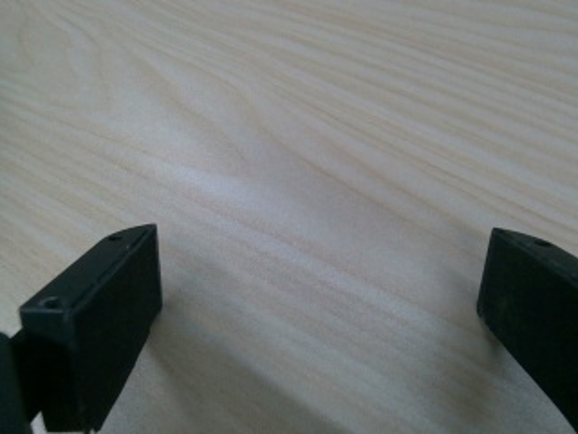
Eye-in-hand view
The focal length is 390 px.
Depth of the surface at (x=466, y=125) from the viewer, in inches? Format: JSON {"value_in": 5.2}
What's the camera depth reading for the surface at (x=506, y=272), in inches? Format: JSON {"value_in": 3.1}
Work out how much farther the surface at (x=100, y=107) lies from the camera than the surface at (x=158, y=413) does. [inches] Format: JSON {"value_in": 1.7}
Camera-wise, the surface at (x=322, y=123) or the surface at (x=185, y=290), which is closer? Format: JSON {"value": "surface at (x=185, y=290)"}
How far away does the surface at (x=503, y=185) sit from the point where this was shot, in inches? Format: JSON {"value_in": 4.7}
Tell me the distance between the surface at (x=503, y=185) and the surface at (x=506, y=272). [inches] Format: JSON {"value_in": 2.0}
How much is the distance from the surface at (x=322, y=123) to the surface at (x=100, y=107), in inches? Format: JSON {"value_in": 3.0}
The surface at (x=466, y=125) from the surface at (x=158, y=413), distance, in inches? Format: JSON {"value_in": 4.9}
